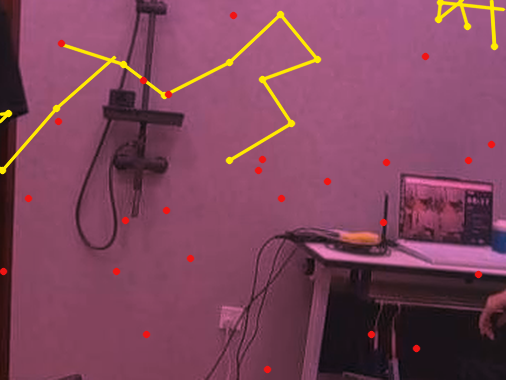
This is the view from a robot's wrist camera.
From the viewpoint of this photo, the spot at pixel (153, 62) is 172 cm away.
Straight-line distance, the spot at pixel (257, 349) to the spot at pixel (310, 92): 91 cm.
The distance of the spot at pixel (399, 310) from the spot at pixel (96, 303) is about 98 cm.
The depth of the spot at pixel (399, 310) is 148 cm.
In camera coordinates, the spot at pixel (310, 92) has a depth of 182 cm.
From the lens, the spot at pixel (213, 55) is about 176 cm away.
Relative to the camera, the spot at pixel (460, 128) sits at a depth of 193 cm.
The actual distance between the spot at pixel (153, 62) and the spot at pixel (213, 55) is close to 19 cm.
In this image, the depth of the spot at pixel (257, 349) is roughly 186 cm.
